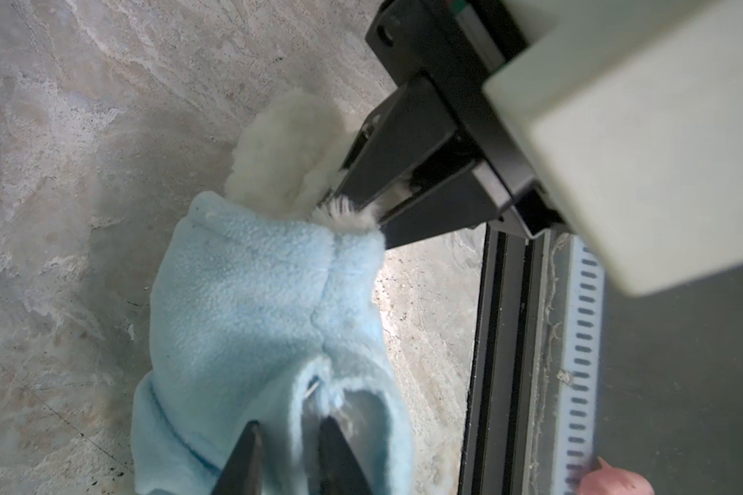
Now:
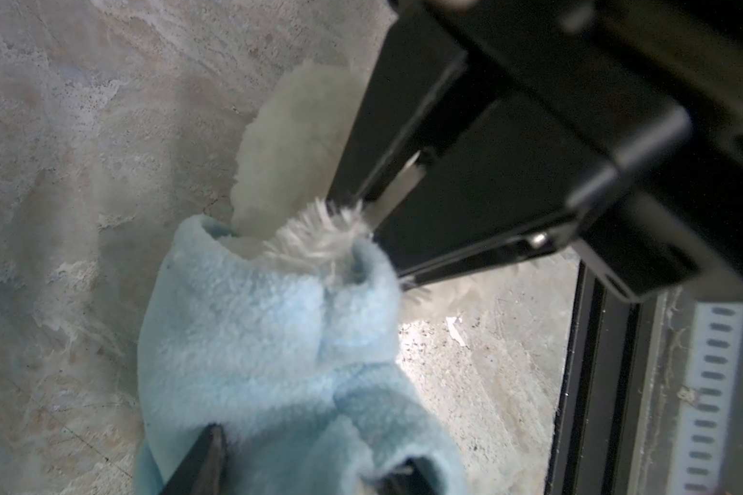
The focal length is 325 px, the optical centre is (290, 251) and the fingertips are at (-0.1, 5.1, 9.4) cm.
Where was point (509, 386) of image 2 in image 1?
[430, 370]
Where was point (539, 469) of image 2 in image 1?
[456, 441]
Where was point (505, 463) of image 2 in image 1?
[429, 436]
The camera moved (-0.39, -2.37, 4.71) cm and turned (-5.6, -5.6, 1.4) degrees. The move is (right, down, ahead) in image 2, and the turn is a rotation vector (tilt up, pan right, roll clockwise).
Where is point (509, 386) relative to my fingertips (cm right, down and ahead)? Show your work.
Same point in image 1: (430, 370)
Lens distortion: small
Without the rotation = (430, 370) rotated by (5.6, 5.6, -1.4) degrees = (467, 336)
Parallax in y = 336 - 386 = -50 px
Pixels from centre = 336 - 251 = 85 px
Depth = (focal length * move down - pixels from centre * move ahead) / parallax = (325 * (-2.37) - 85 * 4.71) / (-50) = (-770.25 - 400.35) / (-50) = -1170.6 / (-50) = 23.4 cm
Right of the camera ≈ 15.8 cm
Down from the camera ≈ 9.1 cm
From the fingertips = (right, down, depth) - fingertips = (15.8, 9.1, 23.4) - (-0.1, 5.1, 9.4) = (15.9, 4.0, 14.0) cm
Would the fingertips close on that exact spot? no
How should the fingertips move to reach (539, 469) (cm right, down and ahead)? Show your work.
Same point in image 1: (456, 441)
Lens distortion: small
Without the rotation = (456, 441) rotated by (5.6, 5.6, -1.4) degrees = (493, 405)
Parallax in y = 405 - 469 = -64 px
Pixels from centre = 405 - 251 = 154 px
Depth = (focal length * move down - pixels from centre * move ahead) / parallax = (325 * (-2.37) - 154 * 4.71) / (-64) = (-770.25 - 725.34) / (-64) = -1495.59 / (-64) = 23.4 cm
Right of the camera ≈ 18.0 cm
Down from the camera ≈ 14.8 cm
From the fingertips = (right, down, depth) - fingertips = (18.0, 14.8, 23.4) - (-0.1, 5.1, 9.4) = (18.1, 9.7, 14.0) cm
Would the fingertips close on that exact spot? no
